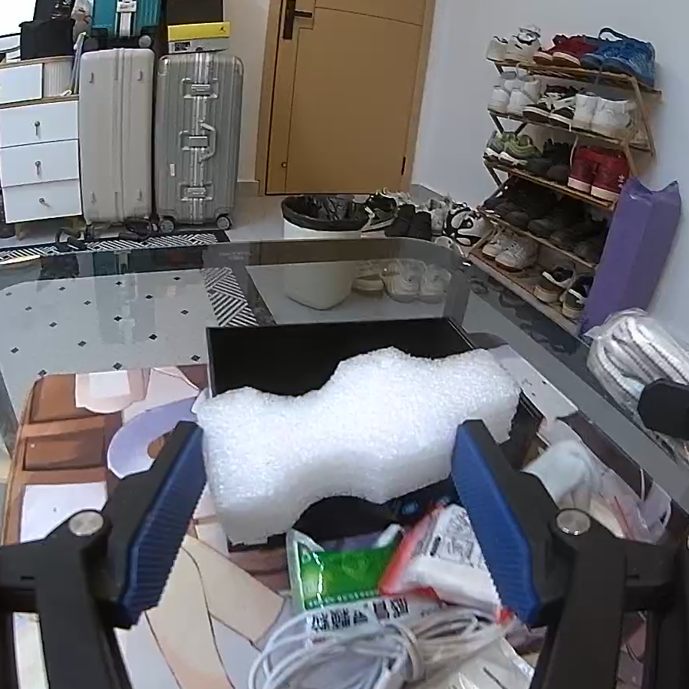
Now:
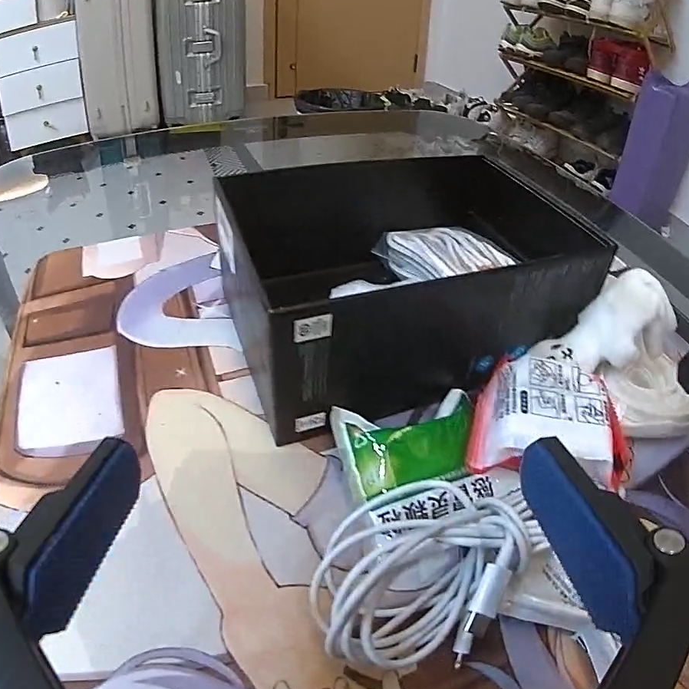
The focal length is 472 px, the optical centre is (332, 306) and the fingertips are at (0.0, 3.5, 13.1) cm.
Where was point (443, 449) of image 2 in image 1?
[370, 573]
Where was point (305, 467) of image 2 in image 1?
[265, 602]
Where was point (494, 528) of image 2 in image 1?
[395, 643]
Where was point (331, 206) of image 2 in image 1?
[302, 361]
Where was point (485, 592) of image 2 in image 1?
[380, 688]
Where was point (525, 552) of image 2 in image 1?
[418, 665]
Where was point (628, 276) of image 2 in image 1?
[557, 448]
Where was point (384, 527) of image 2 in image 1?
[313, 634]
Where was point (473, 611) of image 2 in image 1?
out of view
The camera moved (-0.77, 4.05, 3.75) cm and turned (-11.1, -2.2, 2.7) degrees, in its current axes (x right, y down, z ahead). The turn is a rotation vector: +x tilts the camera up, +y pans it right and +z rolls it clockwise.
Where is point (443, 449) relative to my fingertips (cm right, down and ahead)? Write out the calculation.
Same point in image 1: (370, 573)
Lens distortion: too large to triangulate
Estimated depth ~ 17.6 cm
Right of the camera ~ 4.4 cm
Down from the camera ~ 5.6 cm
From the fingertips = (right, down, depth) - fingertips = (4.4, 5.6, 17.6) - (0.0, 3.5, 13.1) = (4.4, 2.1, 4.5) cm
Between the fingers? no
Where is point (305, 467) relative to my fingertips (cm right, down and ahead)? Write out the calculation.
Same point in image 1: (265, 602)
Lens distortion: too large to triangulate
Estimated depth ~ 18.7 cm
Right of the camera ~ -1.1 cm
Down from the camera ~ 6.7 cm
From the fingertips = (right, down, depth) - fingertips = (-1.1, 6.7, 18.7) - (0.0, 3.5, 13.1) = (-1.1, 3.2, 5.6) cm
Between the fingers? no
